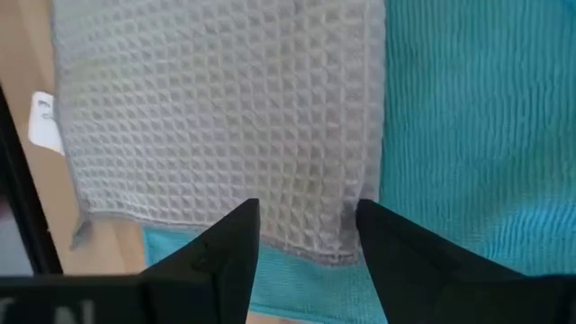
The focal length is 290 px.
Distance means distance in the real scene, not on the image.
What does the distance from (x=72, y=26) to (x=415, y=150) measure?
0.184 m

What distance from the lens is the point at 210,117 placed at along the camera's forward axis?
0.134m

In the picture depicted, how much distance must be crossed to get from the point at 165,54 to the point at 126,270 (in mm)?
138

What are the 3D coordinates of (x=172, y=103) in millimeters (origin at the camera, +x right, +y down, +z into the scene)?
(-55, -28, 140)

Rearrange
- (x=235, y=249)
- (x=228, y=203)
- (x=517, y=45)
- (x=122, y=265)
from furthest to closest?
(x=122, y=265) > (x=228, y=203) > (x=517, y=45) > (x=235, y=249)

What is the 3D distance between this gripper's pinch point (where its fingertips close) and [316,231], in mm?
17

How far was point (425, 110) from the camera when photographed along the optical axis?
0.108 metres

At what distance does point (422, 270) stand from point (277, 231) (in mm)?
73

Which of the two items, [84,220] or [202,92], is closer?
[202,92]

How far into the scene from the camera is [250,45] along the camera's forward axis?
121 mm

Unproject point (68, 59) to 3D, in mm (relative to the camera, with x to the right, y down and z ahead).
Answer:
(-121, -57, 161)

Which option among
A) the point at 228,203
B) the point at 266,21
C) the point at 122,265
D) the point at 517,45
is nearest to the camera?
the point at 517,45

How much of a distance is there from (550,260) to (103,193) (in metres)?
0.211

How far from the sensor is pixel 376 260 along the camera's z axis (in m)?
0.089

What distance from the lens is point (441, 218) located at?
113 mm

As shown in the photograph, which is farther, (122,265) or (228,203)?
(122,265)

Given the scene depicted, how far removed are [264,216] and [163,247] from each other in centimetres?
7.2

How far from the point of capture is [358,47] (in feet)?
0.345

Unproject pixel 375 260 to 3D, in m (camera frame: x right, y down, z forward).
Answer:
(0.027, 0.030, 0.090)

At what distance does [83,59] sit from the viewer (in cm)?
15.6

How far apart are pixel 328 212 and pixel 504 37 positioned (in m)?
0.086

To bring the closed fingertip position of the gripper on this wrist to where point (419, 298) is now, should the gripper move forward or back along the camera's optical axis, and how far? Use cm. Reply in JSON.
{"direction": "back", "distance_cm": 4.1}

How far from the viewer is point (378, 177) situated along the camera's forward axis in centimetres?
11.5

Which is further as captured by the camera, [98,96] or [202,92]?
[98,96]

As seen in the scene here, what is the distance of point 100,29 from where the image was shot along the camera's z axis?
0.487ft

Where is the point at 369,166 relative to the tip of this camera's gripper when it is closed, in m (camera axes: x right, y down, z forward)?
(0.021, -0.016, 0.003)

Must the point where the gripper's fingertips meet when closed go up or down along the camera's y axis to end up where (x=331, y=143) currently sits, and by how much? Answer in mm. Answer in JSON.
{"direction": "up", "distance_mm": 26}
